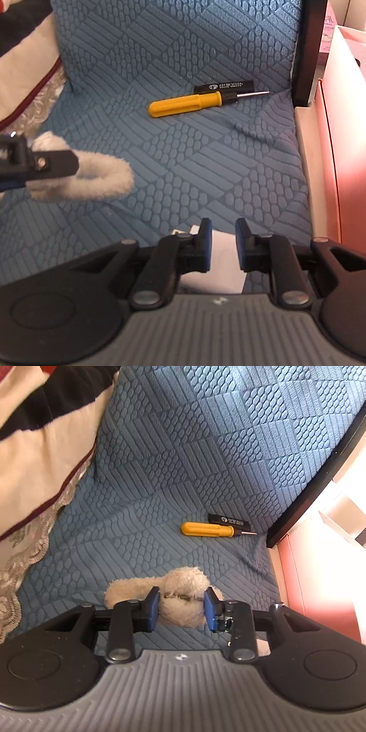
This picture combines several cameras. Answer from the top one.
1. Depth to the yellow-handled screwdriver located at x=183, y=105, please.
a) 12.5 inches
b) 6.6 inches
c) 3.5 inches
a) 12.5 inches
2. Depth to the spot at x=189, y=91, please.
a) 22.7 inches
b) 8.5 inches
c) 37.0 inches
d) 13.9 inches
d) 13.9 inches
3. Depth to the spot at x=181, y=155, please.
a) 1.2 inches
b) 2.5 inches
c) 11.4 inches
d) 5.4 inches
c) 11.4 inches
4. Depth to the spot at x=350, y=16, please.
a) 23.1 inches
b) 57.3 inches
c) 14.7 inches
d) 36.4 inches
d) 36.4 inches
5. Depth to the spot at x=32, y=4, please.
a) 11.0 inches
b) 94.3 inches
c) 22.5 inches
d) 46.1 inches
a) 11.0 inches
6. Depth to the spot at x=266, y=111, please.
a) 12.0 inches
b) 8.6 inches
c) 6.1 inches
a) 12.0 inches
